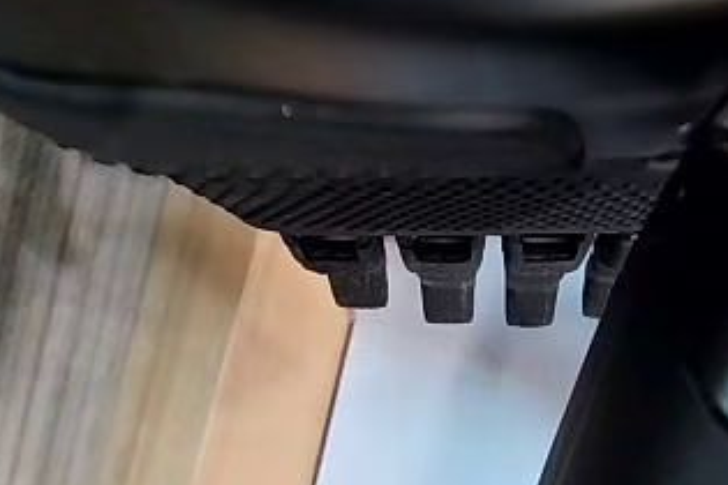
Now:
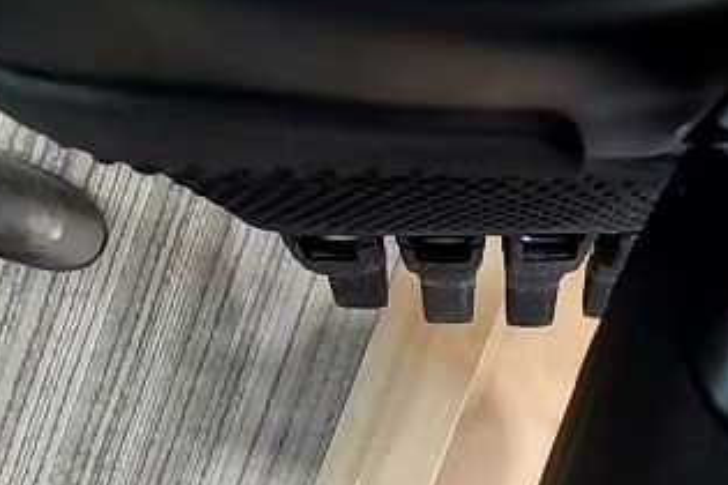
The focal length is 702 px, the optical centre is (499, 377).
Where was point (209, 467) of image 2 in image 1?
out of view
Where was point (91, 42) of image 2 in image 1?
on the gripper
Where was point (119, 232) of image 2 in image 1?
out of view
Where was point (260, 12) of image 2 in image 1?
on the gripper
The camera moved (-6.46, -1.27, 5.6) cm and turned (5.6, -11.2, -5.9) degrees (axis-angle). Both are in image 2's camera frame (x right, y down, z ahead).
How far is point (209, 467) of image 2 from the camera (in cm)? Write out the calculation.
Match in image 1: out of view, so can't triangulate
Estimated depth ≈ 57.8 cm
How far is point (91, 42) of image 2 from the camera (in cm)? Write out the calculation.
Match in image 1: it moves with the camera, so can't triangulate
Estimated depth ≈ 5.1 cm
